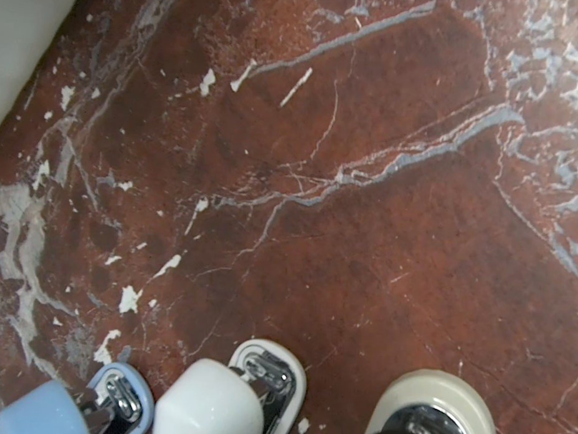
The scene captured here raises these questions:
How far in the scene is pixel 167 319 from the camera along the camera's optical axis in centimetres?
16.9

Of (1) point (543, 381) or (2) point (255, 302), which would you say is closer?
(1) point (543, 381)

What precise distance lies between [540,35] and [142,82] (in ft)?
0.465

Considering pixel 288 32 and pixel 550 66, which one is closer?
pixel 550 66

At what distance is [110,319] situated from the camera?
183 mm

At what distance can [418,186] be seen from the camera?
12.6 cm

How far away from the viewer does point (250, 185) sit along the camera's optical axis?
0.512 feet

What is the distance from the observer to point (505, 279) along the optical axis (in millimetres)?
110

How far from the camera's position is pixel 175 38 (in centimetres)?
17.8

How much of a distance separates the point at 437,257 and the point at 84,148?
0.147 m

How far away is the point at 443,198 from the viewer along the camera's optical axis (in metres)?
0.122

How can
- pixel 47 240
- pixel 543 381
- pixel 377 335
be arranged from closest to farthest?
pixel 543 381 < pixel 377 335 < pixel 47 240

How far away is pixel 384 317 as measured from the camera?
0.127m

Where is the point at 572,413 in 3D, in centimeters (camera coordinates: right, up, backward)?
(7.8, -5.0, -9.7)

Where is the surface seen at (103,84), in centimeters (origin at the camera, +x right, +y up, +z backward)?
(-6.8, 4.6, -19.4)

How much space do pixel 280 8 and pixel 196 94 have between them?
42mm

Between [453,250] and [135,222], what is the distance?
0.399 feet

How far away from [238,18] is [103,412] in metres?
0.135

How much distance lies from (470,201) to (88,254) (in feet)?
0.493

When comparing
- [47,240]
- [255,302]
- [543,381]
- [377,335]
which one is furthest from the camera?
[47,240]

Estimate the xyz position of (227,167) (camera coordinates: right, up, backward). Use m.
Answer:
(-0.019, 0.015, -0.162)

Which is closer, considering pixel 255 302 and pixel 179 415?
pixel 179 415

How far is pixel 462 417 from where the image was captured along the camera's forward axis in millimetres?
102
